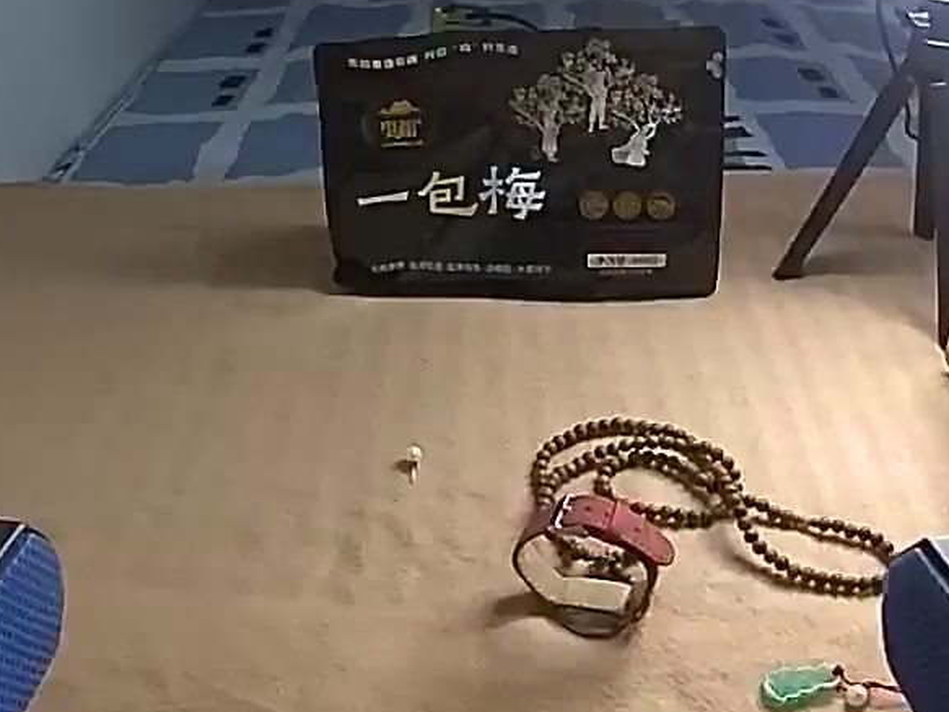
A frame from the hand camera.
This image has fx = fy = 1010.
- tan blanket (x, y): (217,693)
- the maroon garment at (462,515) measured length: Not in frame.
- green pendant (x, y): (795,688)
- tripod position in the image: (938,136)
